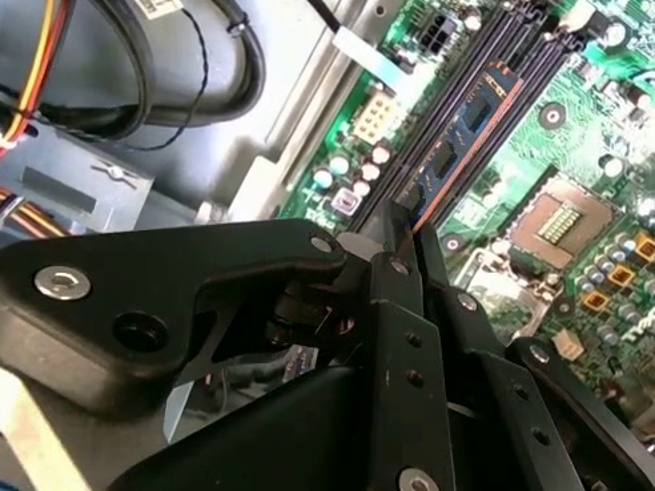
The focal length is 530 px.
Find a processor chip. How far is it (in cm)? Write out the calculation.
Position in the image: (559, 221)
Edge pixels: (538, 257), (583, 189)
Size in the image = √((583 − 538)² + (257 − 189)²) = 82 px
Actual size ≈ 3.9 cm
Depth = focal length × actual size ÷ size in the image = 530 × 3.9 ÷ 82 = 25.2 cm
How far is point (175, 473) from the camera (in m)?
0.058
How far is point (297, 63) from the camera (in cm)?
23.1
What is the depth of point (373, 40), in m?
0.222
